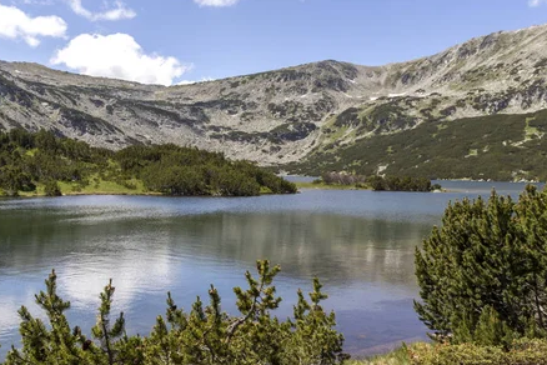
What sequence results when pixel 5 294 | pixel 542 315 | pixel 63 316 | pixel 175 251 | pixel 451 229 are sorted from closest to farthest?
pixel 63 316
pixel 542 315
pixel 451 229
pixel 5 294
pixel 175 251

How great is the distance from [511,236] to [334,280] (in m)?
21.8

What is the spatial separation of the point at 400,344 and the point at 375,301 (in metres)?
8.77

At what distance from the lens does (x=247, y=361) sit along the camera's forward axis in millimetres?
10442

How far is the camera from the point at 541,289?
18.6 meters

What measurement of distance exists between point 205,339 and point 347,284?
3051cm

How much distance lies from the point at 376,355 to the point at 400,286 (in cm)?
1775

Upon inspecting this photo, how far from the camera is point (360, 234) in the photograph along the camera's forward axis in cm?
6837

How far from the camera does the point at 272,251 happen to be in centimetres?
5367

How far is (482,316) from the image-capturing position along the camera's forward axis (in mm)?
17606

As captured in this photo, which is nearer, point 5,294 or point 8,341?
point 8,341

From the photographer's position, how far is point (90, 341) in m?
8.63

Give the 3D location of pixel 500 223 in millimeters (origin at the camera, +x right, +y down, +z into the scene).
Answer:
(9807, 1773, 19750)

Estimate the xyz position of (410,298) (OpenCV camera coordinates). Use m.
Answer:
(10.58, 8.98, 35.19)

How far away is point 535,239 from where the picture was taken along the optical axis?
18510 mm

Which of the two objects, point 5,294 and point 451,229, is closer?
point 451,229

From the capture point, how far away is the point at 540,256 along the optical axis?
18.3 m

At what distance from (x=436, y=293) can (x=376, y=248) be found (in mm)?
34583

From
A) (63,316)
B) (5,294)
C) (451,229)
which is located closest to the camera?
(63,316)

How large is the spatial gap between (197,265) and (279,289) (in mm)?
12943

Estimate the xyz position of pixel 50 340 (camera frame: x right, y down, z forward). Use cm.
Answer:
(-476, 338, 956)

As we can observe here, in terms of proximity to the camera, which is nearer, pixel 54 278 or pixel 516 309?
pixel 54 278

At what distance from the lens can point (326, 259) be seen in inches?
1945
